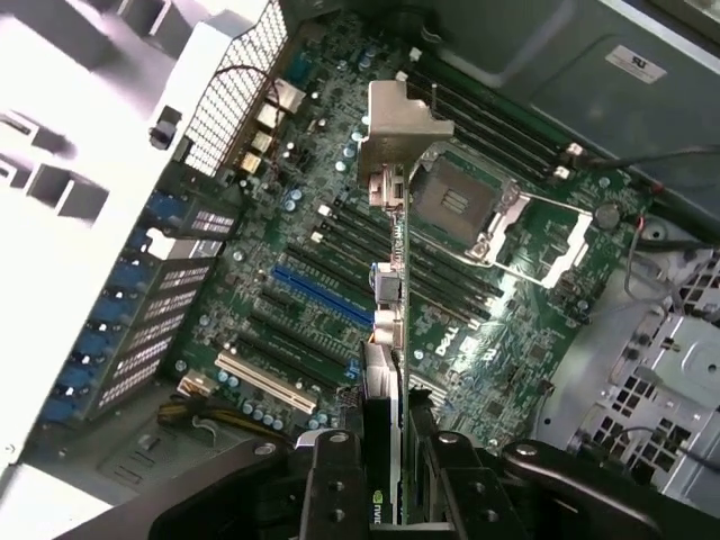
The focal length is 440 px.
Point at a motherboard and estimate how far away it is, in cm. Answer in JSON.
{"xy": [278, 323], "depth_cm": 35.5}
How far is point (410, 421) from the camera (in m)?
0.13
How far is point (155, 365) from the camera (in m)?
0.34
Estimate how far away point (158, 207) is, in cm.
22.9
